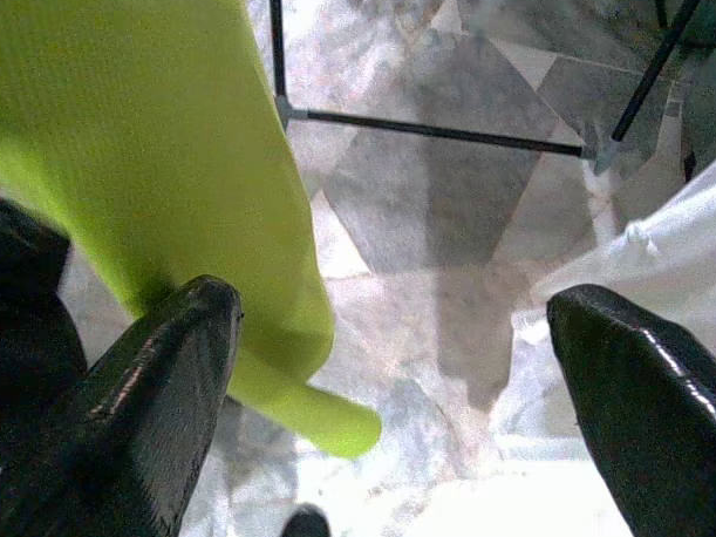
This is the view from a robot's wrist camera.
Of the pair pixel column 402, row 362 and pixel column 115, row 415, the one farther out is pixel column 402, row 362.
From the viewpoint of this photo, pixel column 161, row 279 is 95 mm away.
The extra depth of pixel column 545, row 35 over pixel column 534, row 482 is 266 mm.
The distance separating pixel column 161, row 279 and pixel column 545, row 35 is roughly 966 mm.
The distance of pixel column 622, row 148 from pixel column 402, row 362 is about 508 mm.
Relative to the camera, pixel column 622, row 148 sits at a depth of 780 mm.
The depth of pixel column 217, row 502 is 600 mm.
